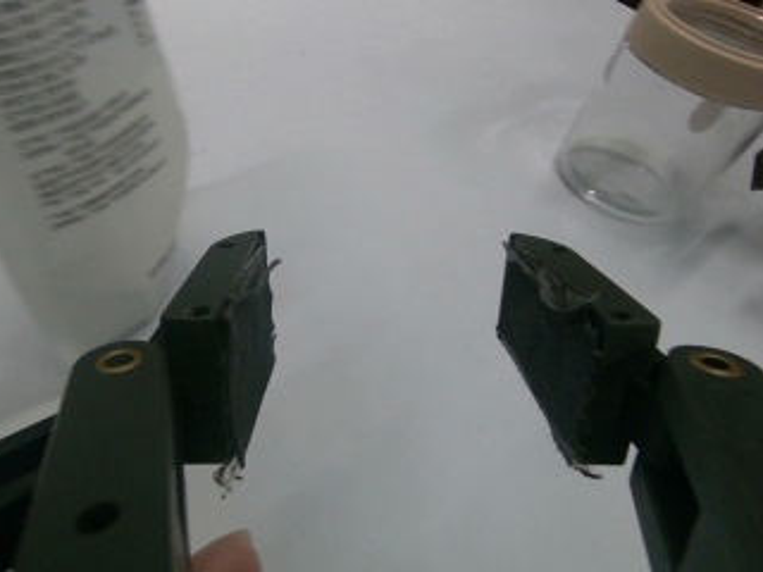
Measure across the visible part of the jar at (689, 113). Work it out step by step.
True size ≈ 7.4 cm
Endpoints: (608, 67), (747, 146)
Size in the image = √((747 − 608)² + (146 − 67)²) = 160 px
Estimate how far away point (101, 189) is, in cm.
15.1
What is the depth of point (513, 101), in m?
0.346
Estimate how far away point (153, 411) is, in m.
0.066
